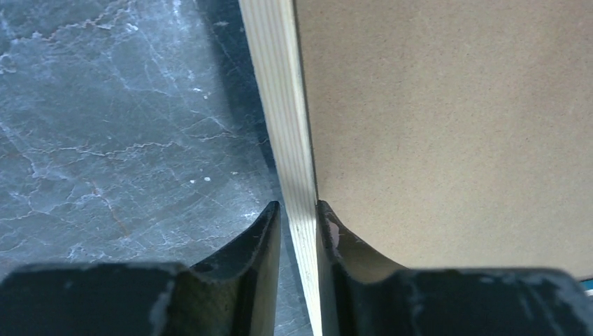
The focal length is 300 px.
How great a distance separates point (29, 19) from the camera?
96mm

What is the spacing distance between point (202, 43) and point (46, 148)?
82mm

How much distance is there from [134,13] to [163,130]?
4.6cm

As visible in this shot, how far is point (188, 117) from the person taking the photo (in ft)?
0.416

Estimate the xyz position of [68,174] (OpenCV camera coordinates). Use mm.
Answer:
(-106, 3, 135)

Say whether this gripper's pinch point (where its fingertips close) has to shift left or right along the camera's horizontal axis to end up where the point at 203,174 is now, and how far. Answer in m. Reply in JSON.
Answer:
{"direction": "left", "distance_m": 0.046}

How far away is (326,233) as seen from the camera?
0.330 ft

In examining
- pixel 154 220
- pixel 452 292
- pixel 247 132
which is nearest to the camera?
pixel 452 292

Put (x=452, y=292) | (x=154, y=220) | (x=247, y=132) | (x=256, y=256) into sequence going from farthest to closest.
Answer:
(x=154, y=220) → (x=247, y=132) → (x=256, y=256) → (x=452, y=292)

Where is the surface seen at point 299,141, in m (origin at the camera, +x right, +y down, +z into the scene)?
(-0.001, -0.011, 0.121)

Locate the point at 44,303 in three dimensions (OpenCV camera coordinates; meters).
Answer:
(-0.027, 0.014, 0.031)

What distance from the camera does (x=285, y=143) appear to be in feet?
0.397

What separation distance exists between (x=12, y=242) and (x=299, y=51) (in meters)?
0.177

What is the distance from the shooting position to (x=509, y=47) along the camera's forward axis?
0.392 feet

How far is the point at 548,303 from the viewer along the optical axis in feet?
0.103

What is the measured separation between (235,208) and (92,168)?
6.9cm

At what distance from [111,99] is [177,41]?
36 millimetres

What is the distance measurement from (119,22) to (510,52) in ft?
0.484

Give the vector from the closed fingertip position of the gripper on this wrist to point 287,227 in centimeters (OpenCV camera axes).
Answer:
(-0.7, 1.6, 3.1)

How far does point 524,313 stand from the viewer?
31 mm

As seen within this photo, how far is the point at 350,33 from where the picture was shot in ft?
0.357

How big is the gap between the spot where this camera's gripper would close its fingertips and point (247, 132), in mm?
44

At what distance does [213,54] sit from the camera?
0.112m

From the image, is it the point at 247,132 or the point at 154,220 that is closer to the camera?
the point at 247,132

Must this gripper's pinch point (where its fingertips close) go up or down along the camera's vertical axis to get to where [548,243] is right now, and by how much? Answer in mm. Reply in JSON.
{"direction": "down", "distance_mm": 36}

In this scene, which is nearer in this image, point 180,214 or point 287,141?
point 287,141

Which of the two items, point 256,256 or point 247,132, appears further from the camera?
point 247,132
